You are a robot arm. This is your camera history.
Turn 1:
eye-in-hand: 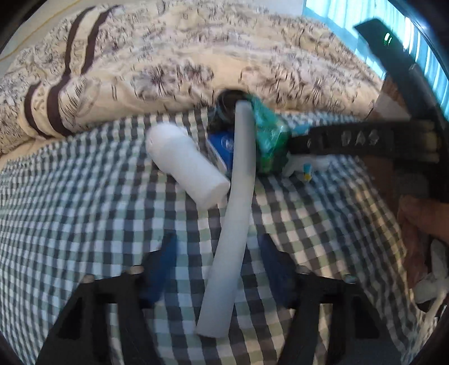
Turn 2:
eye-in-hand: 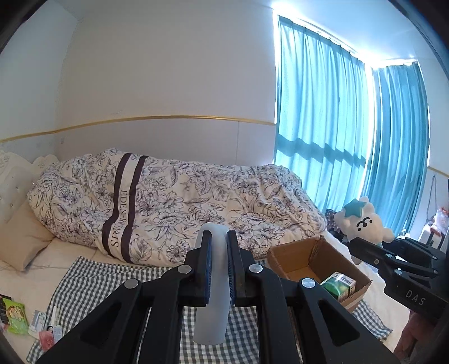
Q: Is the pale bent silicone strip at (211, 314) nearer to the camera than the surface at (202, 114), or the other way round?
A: the pale bent silicone strip at (211, 314)
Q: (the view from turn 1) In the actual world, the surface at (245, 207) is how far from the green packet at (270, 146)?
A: 55 millimetres
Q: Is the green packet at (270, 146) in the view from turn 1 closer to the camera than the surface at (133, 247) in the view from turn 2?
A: yep
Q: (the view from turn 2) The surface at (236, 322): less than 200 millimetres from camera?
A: nope
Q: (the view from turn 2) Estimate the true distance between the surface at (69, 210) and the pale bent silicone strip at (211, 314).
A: 814 millimetres
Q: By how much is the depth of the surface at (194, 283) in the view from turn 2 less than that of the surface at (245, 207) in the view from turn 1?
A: 68 millimetres
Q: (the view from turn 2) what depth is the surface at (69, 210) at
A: 569 millimetres
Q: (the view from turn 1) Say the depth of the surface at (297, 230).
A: 137 millimetres
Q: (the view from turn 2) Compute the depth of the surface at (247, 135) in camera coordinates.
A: 1328 millimetres
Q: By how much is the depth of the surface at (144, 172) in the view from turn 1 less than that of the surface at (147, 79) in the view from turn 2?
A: 902 millimetres
